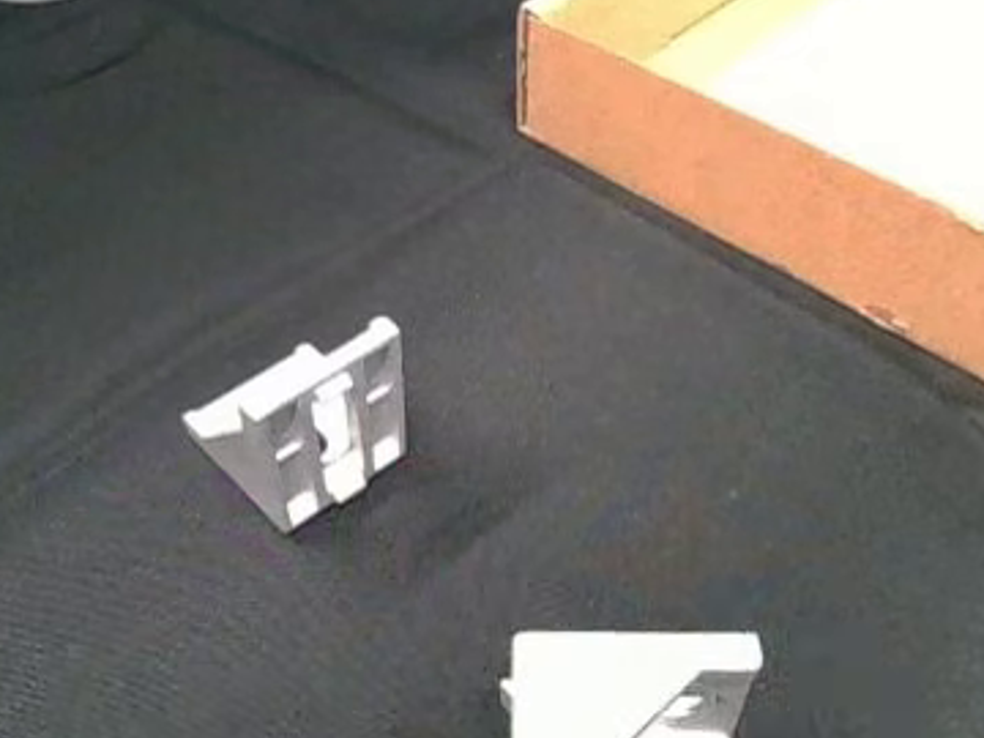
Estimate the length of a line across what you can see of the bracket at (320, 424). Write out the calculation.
Actual size ≈ 4.2 cm
Opposite edges: (232, 477), (401, 376)
Apparent size = √((401 − 232)² + (477 − 376)²) = 197 px
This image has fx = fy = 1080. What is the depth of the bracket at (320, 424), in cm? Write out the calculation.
Distance = focal length × actual size ÷ apparent size = 1080 × 4.2 ÷ 197 = 23.0 cm
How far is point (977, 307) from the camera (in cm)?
23.8
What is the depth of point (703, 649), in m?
0.171
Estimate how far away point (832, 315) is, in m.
0.264
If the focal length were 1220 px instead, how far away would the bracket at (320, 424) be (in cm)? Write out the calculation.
Distance = focal length × actual size ÷ apparent size = 1220 × 4.2 ÷ 197 = 26.0 cm
